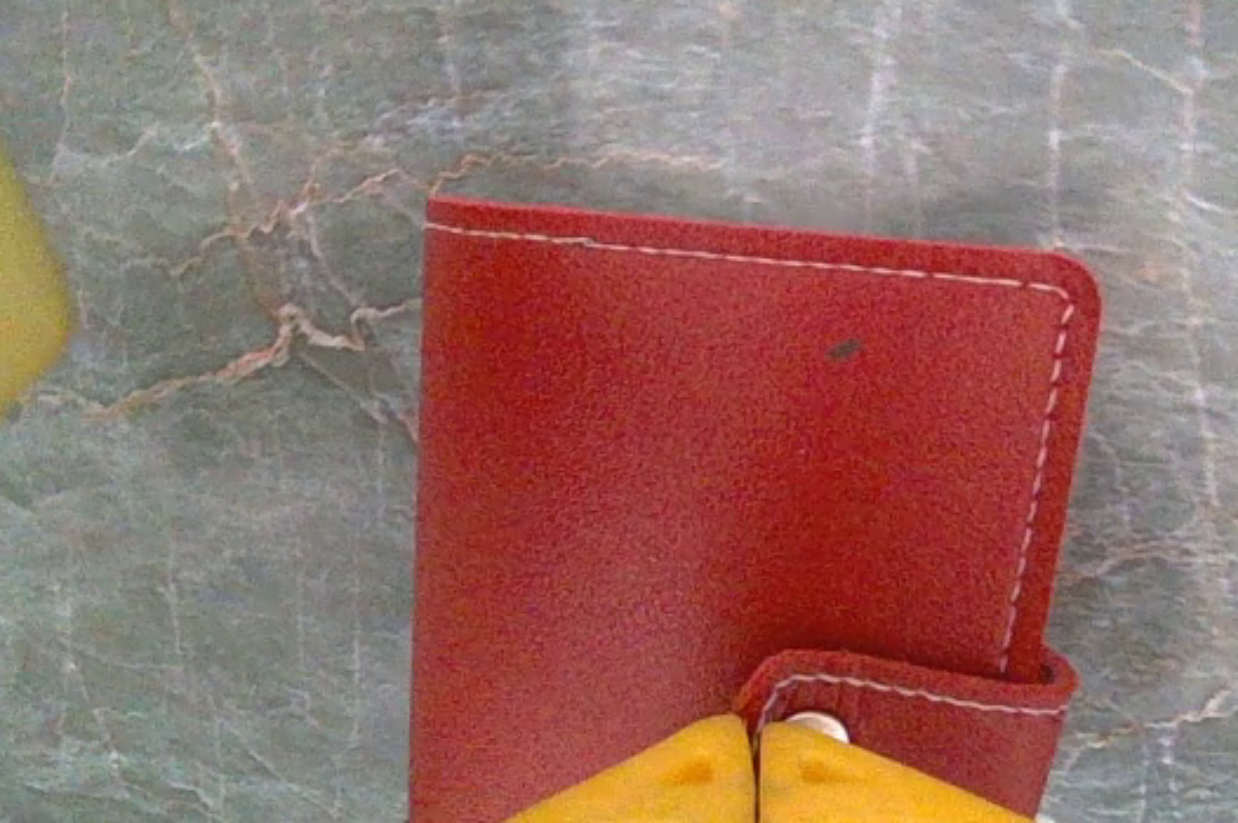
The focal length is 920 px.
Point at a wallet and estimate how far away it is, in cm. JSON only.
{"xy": [744, 469], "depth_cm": 9.6}
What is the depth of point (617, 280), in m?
0.095
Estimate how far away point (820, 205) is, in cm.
11.4
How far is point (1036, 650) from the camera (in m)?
0.095
